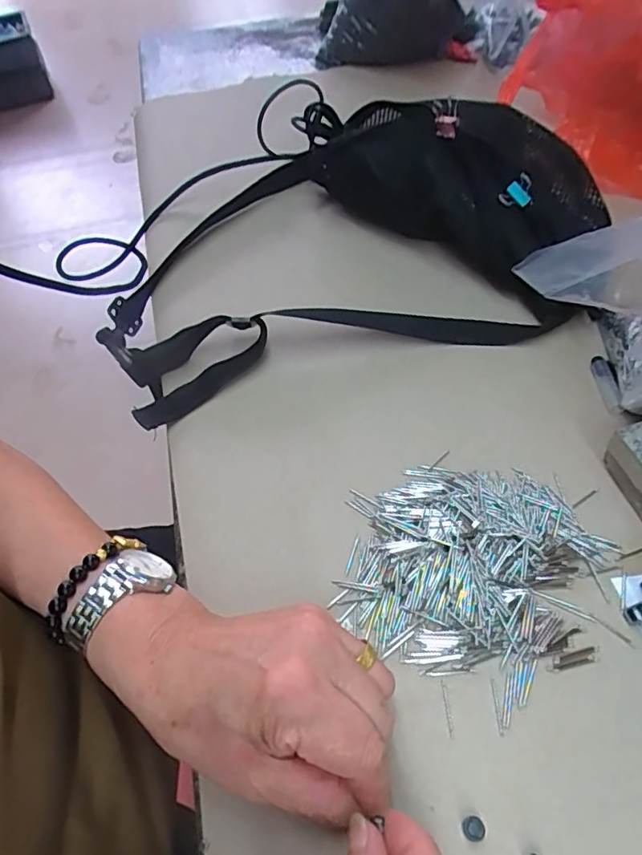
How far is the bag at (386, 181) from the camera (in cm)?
43.4
